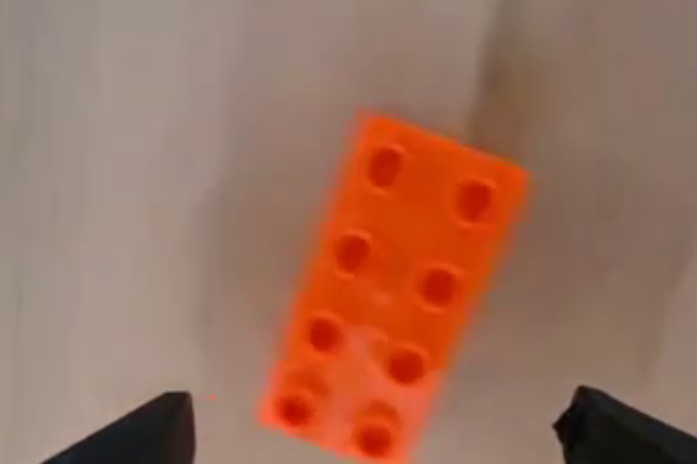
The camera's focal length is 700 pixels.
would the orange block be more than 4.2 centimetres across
no
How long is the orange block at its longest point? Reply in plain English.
I'd say 6 centimetres.
